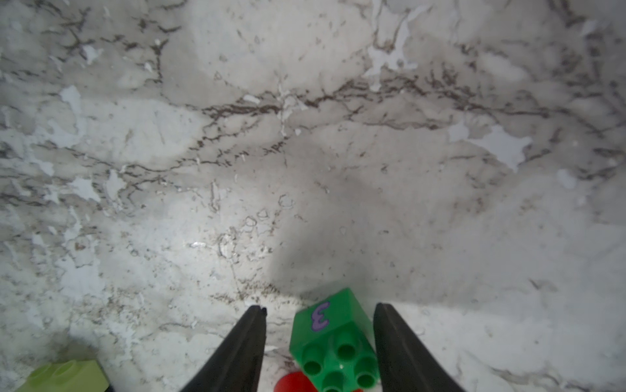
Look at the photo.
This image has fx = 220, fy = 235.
The small green lego brick located at [333, 335] and the spot at [350, 64] sit about 9.7 centimetres from each other.
The range from the camera to the spot at [95, 103] is 9.1 centimetres.
Comparing the spot at [522, 123] with the spot at [63, 327], the object at greater depth is the spot at [63, 327].
As the crow flies, the spot at [63, 327] to the spot at [274, 80] is 16.8 centimetres.
The camera depth at the spot at [531, 209] is 9.5 centimetres.
The straight-line distance between the spot at [531, 209] and the spot at [517, 48] is 6.1 centimetres.
